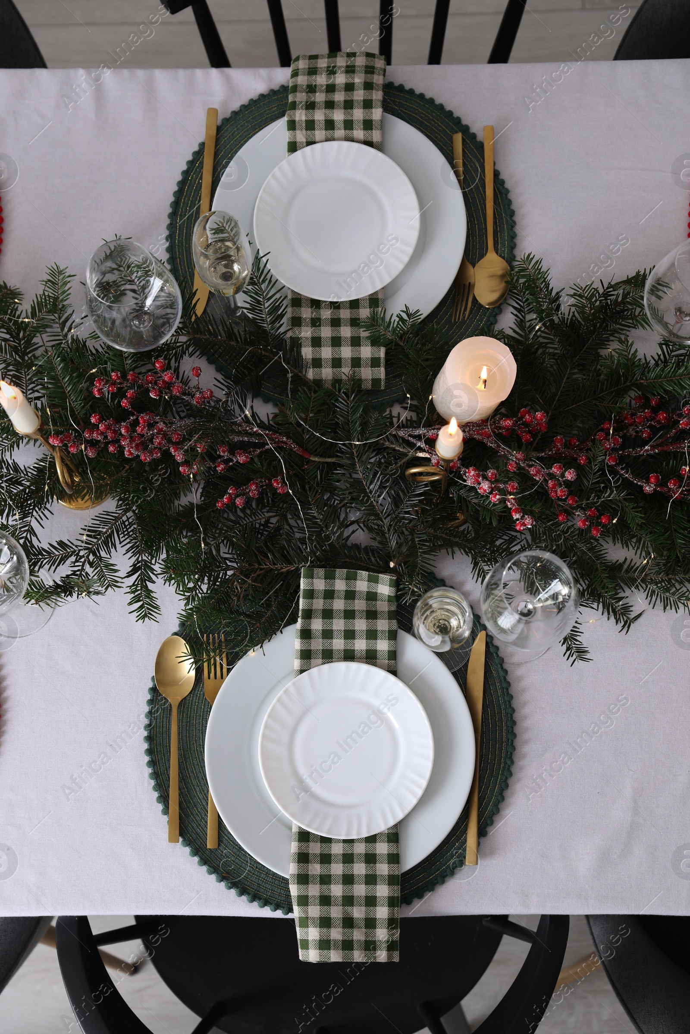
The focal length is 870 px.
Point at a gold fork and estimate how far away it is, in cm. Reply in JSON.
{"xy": [210, 694], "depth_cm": 88.7}
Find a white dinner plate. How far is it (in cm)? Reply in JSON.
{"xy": [249, 782], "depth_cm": 86.5}
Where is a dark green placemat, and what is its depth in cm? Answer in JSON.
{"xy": [269, 880], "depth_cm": 86.8}
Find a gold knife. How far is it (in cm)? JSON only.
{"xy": [477, 723], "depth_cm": 88.3}
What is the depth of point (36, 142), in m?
0.965
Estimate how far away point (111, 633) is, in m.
0.920
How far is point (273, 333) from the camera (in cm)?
88.4
